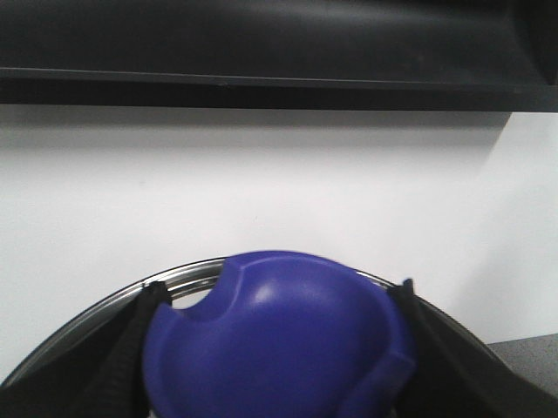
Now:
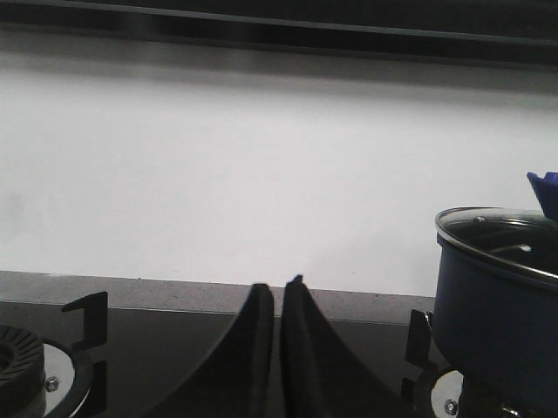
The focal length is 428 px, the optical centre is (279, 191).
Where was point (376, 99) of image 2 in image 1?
[228, 153]
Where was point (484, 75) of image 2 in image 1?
[367, 112]
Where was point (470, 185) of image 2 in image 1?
[353, 246]
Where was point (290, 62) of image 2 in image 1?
[90, 108]
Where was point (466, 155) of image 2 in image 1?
[347, 212]
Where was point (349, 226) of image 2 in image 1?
hidden
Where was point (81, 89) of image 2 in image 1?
out of view
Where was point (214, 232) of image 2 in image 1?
[10, 352]
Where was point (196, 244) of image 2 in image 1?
out of view
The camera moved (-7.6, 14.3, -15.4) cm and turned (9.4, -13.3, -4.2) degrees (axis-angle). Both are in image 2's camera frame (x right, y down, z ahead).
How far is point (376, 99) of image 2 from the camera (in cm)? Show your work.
In image 1: (228, 153)
Lens distortion: small
With the camera's turn undone = (228, 153) rotated by (-9.4, 13.3, 4.2) degrees = (328, 224)
Shift in y = 224 - 99 = 125 px
Pixels from centre = 224 - 191 = 33 px
Depth = (focal length · move down - pixels from centre · move ahead) / shift = (428 · 14.3 - 33 · (-15.4)) / 125 = (6120.4 - (-508.2)) / 125 = 6628.6 / 125 = 53.0 cm
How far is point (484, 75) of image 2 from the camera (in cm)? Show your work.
In image 1: (367, 112)
Lens distortion: small
With the camera's turn undone = (367, 112) rotated by (-9.4, 13.3, 4.2) degrees = (479, 191)
Shift in y = 191 - 75 = 116 px
Pixels from centre = 191 - 191 = 0 px
Depth = (focal length · move down - pixels from centre · move ahead) / shift = (428 · 14.3 - 0 · (-15.4)) / 116 = (6120.4 - 0) / 116 = 6120.4 / 116 = 52.8 cm
